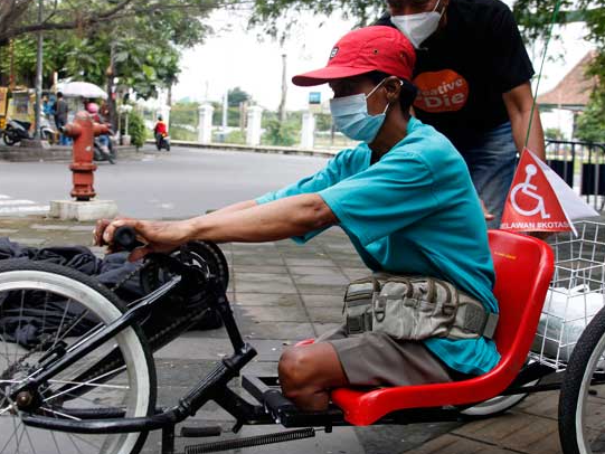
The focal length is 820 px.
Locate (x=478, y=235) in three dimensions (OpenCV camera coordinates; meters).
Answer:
(0.50, 0.02, 2.35)

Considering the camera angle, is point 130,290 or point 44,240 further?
point 44,240

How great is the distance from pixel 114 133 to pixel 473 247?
29.8m

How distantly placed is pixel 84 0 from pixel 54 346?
20.2m

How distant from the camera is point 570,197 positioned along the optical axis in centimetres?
261

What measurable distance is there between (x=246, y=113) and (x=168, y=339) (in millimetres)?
45116

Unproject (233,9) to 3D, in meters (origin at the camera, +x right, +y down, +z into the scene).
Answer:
(-1.51, -4.74, 17.80)

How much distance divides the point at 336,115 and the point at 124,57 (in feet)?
104

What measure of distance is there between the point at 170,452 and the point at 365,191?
872 millimetres

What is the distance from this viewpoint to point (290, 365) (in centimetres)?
218

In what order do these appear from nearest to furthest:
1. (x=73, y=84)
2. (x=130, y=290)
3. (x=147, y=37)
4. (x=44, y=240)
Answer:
(x=130, y=290)
(x=44, y=240)
(x=147, y=37)
(x=73, y=84)

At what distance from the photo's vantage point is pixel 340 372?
2.18 meters

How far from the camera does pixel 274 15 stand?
1070 cm

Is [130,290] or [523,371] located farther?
[130,290]

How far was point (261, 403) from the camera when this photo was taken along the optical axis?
7.60 feet

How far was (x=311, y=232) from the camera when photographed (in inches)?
87.1

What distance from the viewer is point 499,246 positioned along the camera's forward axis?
102 inches

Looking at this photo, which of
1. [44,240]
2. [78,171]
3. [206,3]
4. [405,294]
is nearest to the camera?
[405,294]

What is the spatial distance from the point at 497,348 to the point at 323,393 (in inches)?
22.8

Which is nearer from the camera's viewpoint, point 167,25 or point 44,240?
point 44,240

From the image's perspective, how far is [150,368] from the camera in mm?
2223

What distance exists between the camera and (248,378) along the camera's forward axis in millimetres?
2469

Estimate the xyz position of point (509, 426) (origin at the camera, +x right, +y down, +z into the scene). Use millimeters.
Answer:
(793, 765, 3147)
